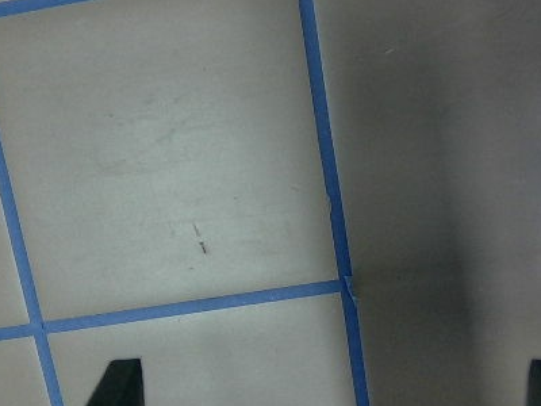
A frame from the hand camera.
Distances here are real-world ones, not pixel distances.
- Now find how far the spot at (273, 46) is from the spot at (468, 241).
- 202 millimeters
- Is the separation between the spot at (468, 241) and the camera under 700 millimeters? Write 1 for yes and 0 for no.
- 1
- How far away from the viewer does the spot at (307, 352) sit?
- 489 millimeters
